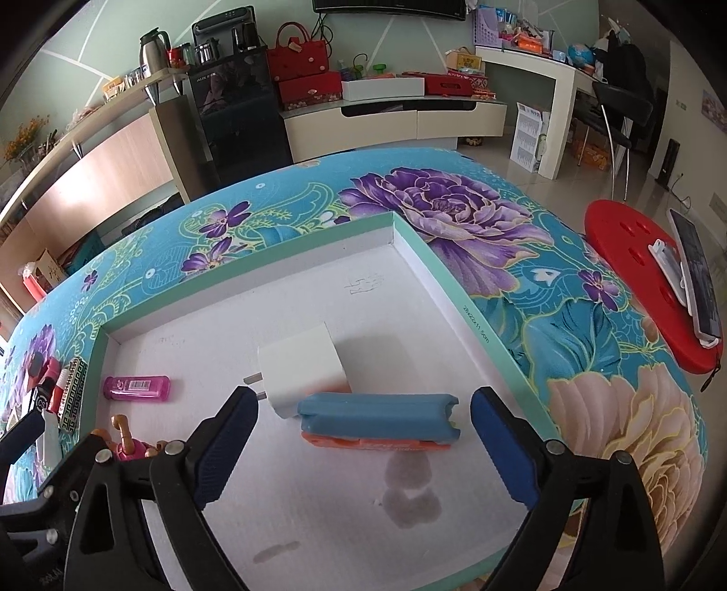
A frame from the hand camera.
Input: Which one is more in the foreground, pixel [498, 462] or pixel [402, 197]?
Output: Pretty sure it's pixel [498, 462].
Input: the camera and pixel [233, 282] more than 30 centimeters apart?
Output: no
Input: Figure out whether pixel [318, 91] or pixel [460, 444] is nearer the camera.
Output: Should be pixel [460, 444].
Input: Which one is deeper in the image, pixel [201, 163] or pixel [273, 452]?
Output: Pixel [201, 163] is further away.
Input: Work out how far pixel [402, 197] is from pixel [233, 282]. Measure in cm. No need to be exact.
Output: It comes to 18 centimeters.
